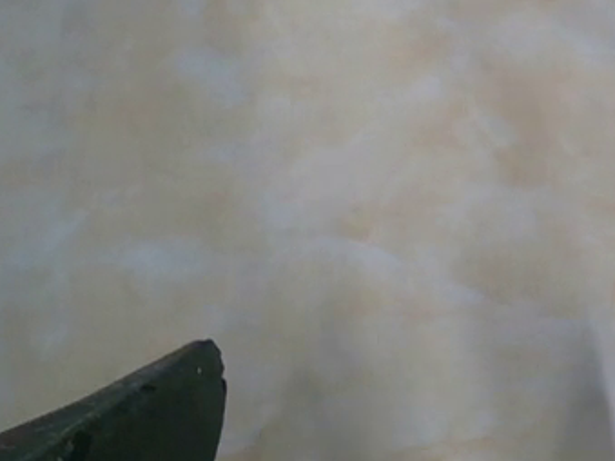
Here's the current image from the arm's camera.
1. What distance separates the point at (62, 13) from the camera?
Roughly 0.250 meters
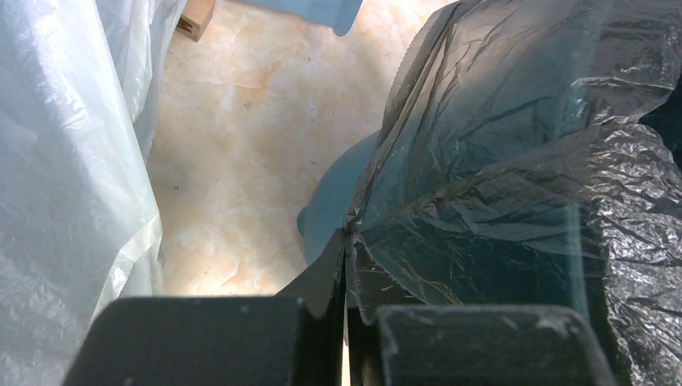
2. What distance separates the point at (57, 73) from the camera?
Roughly 0.126 meters
